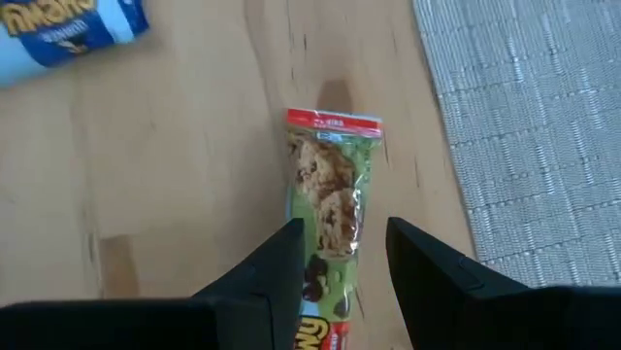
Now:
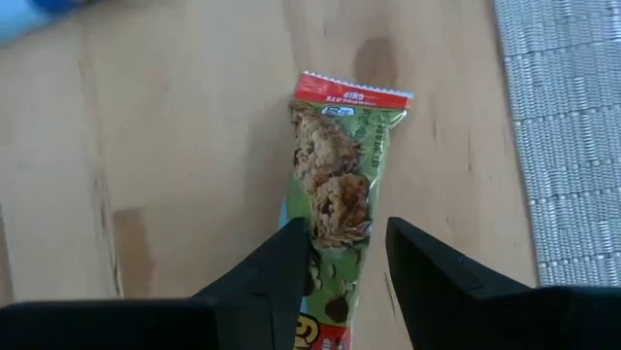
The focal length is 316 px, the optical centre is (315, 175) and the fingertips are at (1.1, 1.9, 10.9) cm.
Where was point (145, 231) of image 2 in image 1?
[132, 257]
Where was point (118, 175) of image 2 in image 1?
[107, 206]
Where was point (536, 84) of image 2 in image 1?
[463, 115]
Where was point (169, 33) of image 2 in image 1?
[156, 79]
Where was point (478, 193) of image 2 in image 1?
[427, 206]
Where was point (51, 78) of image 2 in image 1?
[45, 120]
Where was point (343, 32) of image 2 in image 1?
[307, 76]
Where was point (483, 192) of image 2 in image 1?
[430, 204]
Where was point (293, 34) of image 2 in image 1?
[265, 78]
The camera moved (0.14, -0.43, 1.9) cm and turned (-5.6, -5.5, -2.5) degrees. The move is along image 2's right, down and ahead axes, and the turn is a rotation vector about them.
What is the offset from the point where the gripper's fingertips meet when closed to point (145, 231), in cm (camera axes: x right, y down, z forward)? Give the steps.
Same point in image 1: (132, 257)
Lens distortion: small
With the camera's turn undone = (132, 257) rotated by (5.6, 5.5, 2.5) degrees = (171, 215)
Parallax in x = 171 - 145 = 26 px
Pixels from centre = 171 - 315 = -144 px
Depth = (focal length × move right - pixels from centre × move ahead) / parallax = (316 × 0.14 - (-144) × 1.9) / 26 = (44.24 - (-273.6)) / 26 = 317.84 / 26 = 12.2 cm
Right of the camera = (x - centre x) × depth / focal length = (145 - 315) × 12.2 / 316 = -6.6 cm
Down from the camera = (y - centre y) × depth / focal length = (231 - 175) × 12.2 / 316 = 2.2 cm
Offset = (right, down, depth) - fingertips = (-6.6, 2.2, 12.2) - (1.1, 1.9, 10.9) = (-7.7, 0.3, 1.3) cm
Between the fingers? no
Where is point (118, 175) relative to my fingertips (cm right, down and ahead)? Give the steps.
Same point in image 1: (107, 206)
Lens distortion: small
With the camera's turn undone = (107, 206) rotated by (5.6, 5.5, 2.5) degrees = (148, 166)
Parallax in x = 148 - 118 = 30 px
Pixels from centre = 148 - 315 = -167 px
Depth = (focal length × move right - pixels from centre × move ahead) / parallax = (316 × 0.14 - (-167) × 1.9) / 30 = (44.24 - (-317.3)) / 30 = 361.54 / 30 = 12.1 cm
Right of the camera = (x - centre x) × depth / focal length = (118 - 315) × 12.1 / 316 = -7.5 cm
Down from the camera = (y - centre y) × depth / focal length = (175 - 175) × 12.1 / 316 = 0.0 cm
Offset = (right, down, depth) - fingertips = (-7.5, 0.0, 12.1) - (1.1, 1.9, 10.9) = (-8.6, -1.9, 1.2) cm
Between the fingers? no
